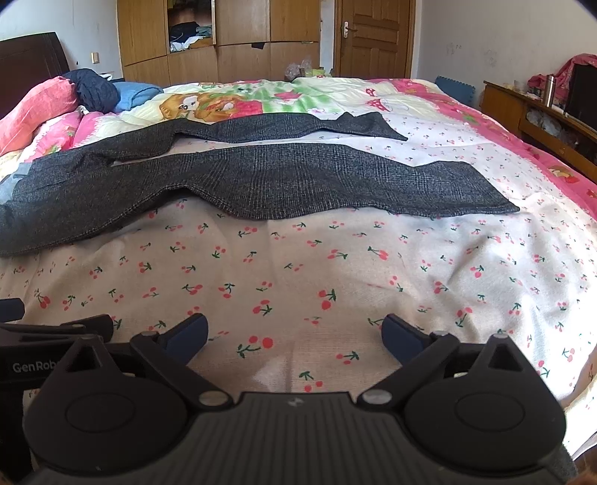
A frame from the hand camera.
At which pixel can you see a door, and how far away, in inches?
(373, 37), 86.6 inches
Is the distance from the camera to the spot at pixel (313, 12) smaller than the distance from the camera to the spot at pixel (236, 171)? Reply YES or NO.
NO
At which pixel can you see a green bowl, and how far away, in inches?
I can't answer that: there isn't a green bowl in the photo.
